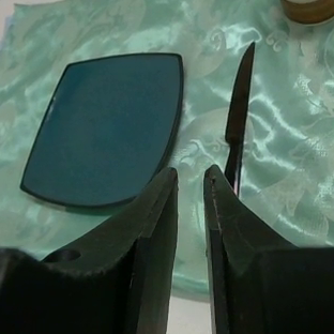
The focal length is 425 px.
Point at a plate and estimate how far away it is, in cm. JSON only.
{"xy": [108, 130], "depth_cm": 45.3}
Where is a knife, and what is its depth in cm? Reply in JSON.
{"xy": [238, 119], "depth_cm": 41.2}
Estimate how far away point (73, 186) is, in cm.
43.6
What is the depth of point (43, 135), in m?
0.49
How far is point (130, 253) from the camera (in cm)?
7.5
